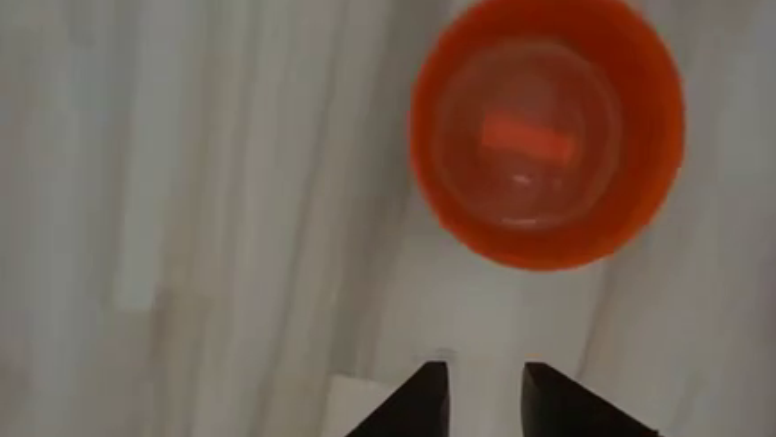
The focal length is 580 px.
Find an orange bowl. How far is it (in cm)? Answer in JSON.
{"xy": [548, 107], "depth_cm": 27.8}
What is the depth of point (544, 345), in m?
0.323
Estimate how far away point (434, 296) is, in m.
0.314
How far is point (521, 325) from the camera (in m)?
0.320
